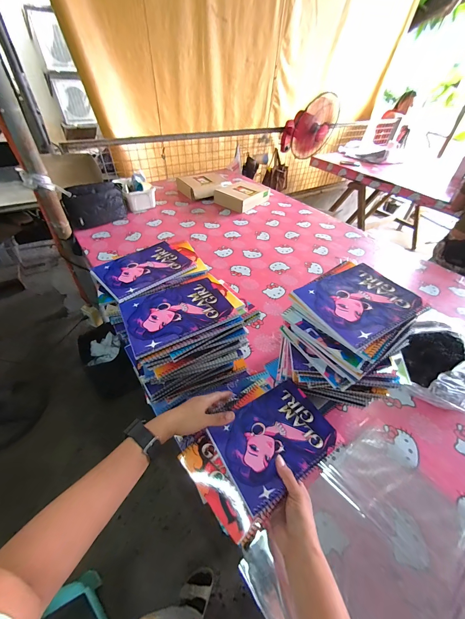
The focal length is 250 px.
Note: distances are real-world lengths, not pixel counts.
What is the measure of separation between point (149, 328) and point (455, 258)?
1.75 meters

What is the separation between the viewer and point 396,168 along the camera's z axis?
6.908ft

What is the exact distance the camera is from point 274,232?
122.3cm

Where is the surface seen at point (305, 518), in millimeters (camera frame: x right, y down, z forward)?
(102, 291, 345)

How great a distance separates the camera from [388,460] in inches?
20.70

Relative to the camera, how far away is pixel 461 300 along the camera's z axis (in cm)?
91.8

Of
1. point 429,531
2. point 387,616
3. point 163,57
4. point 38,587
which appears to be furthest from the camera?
point 163,57

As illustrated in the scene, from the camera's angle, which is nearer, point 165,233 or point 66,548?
point 66,548

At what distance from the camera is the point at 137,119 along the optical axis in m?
1.63

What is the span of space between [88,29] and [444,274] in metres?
2.08

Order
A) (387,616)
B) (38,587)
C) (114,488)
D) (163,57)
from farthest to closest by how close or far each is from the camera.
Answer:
(163,57)
(387,616)
(114,488)
(38,587)

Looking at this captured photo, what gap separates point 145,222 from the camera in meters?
1.24

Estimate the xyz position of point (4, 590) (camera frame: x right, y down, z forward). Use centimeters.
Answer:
(-21.7, 26.7, 23.5)

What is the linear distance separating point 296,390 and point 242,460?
16.8cm

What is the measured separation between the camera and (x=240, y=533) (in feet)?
1.17

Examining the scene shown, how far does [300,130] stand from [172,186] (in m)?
1.04

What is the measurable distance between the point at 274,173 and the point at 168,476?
7.526 ft

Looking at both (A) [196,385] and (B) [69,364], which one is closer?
(A) [196,385]

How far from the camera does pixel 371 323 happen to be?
1.311ft

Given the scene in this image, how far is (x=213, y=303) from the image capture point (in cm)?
50.3

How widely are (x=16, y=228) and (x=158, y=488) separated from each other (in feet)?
6.17

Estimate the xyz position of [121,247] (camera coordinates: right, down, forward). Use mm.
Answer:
(-486, -271, 1088)

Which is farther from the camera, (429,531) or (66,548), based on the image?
(429,531)
